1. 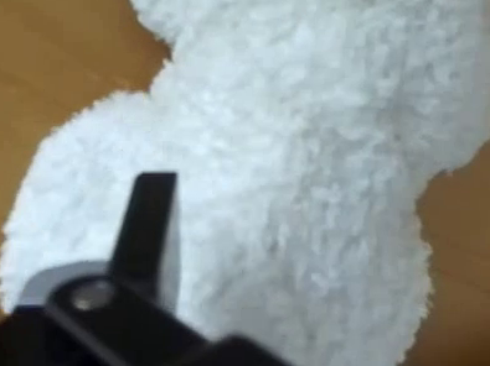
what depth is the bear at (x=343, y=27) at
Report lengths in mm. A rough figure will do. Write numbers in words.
one hundred ninety-four millimetres
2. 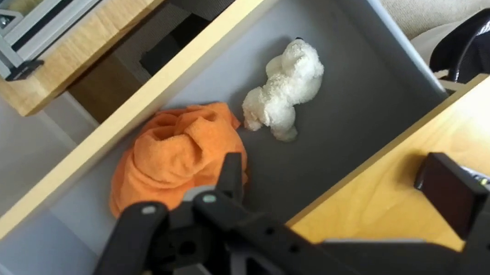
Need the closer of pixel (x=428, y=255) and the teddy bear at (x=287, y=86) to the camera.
pixel (x=428, y=255)
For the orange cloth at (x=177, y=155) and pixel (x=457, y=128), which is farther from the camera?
the orange cloth at (x=177, y=155)
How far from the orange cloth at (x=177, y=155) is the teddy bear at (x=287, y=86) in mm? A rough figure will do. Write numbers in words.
two hundred fourteen millimetres
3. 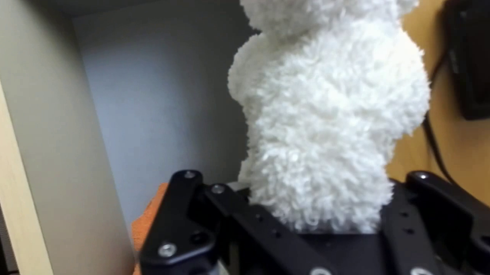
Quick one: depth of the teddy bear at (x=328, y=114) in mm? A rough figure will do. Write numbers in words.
one hundred two millimetres
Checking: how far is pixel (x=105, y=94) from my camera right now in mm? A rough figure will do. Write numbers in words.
four hundred forty-two millimetres
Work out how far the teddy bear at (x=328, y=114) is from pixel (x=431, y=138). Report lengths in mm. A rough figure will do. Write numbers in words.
one hundred eighty millimetres
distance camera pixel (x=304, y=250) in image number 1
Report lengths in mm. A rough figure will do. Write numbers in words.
one hundred eighty millimetres
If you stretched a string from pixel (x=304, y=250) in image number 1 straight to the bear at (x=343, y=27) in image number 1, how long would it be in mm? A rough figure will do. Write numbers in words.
fifty millimetres
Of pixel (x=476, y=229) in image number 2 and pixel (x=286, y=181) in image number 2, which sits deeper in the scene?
pixel (x=286, y=181) in image number 2
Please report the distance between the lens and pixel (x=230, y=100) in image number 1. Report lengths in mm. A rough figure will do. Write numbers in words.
one hundred ninety-three millimetres
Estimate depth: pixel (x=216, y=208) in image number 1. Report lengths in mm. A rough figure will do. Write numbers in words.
one hundred seventy-nine millimetres
